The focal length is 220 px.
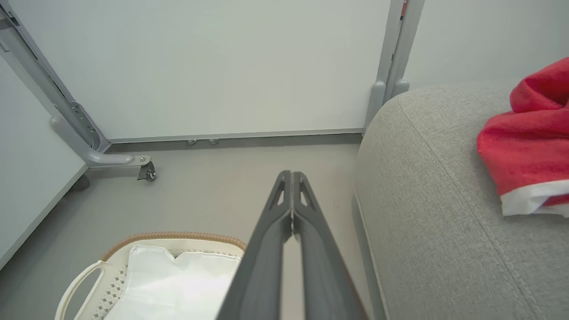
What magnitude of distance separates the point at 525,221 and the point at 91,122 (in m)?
1.053

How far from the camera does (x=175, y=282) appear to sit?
43.6cm

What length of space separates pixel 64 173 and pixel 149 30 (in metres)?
0.488

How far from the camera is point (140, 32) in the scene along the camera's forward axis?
552 millimetres

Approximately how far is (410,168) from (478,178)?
0.074 m

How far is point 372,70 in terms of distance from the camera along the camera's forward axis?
1.973ft

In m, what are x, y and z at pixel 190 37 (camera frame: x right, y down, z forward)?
(-0.242, -0.316, 0.557)

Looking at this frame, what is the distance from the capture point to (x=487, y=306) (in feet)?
0.542

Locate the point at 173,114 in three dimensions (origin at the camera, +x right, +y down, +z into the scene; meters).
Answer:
(-0.361, -0.149, 0.715)

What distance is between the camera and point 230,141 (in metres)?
0.863

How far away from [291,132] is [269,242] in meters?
0.691

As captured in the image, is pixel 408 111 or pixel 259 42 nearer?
pixel 408 111

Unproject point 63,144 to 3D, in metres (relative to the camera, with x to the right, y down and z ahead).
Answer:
(-0.651, -0.044, 0.623)

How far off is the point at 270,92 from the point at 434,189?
0.517 m

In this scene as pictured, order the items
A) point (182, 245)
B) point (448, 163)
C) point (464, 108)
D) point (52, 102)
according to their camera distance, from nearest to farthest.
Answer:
point (448, 163) < point (464, 108) < point (182, 245) < point (52, 102)

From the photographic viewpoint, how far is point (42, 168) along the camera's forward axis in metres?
0.563

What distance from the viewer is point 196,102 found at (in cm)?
68.7

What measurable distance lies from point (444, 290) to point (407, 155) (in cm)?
16.1

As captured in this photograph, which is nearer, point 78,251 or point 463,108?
point 463,108

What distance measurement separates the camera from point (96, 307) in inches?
14.21

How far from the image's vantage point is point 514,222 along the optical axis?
0.177 meters

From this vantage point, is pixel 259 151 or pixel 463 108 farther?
pixel 259 151

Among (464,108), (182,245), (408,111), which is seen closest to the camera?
(464,108)
